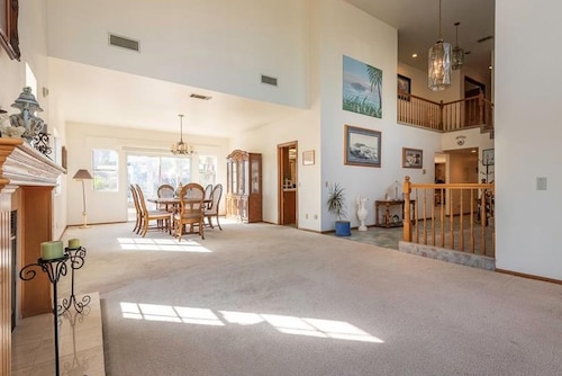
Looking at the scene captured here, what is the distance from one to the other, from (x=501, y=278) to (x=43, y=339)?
13.4 feet

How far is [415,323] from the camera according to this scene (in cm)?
209

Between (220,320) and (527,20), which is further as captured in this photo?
(527,20)

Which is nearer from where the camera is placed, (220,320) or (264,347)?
(264,347)

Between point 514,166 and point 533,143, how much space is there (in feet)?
1.00

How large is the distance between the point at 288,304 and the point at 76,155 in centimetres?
753

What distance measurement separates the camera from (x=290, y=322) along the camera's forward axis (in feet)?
7.27

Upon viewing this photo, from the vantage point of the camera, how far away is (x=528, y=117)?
3.00m

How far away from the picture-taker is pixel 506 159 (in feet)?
10.4

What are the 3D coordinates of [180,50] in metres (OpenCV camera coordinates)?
(-1.61, -2.26, 4.78)

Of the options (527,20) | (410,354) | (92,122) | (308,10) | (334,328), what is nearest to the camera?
(410,354)

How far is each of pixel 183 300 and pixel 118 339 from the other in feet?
2.23

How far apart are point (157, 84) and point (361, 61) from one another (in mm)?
4444

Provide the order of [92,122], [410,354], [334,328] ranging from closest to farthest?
1. [410,354]
2. [334,328]
3. [92,122]

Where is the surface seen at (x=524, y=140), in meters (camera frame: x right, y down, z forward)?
(2.82, -0.55, 3.02)

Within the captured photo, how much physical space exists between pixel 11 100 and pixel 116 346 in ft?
6.40

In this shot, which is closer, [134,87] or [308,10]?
[134,87]

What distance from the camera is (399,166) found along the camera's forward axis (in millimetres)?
7308

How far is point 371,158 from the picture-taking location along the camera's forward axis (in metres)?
6.73

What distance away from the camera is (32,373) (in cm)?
167

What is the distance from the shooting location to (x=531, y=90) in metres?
2.97

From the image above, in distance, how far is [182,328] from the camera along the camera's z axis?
2203 mm

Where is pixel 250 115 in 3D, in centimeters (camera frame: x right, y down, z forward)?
(-69, -174, 684)
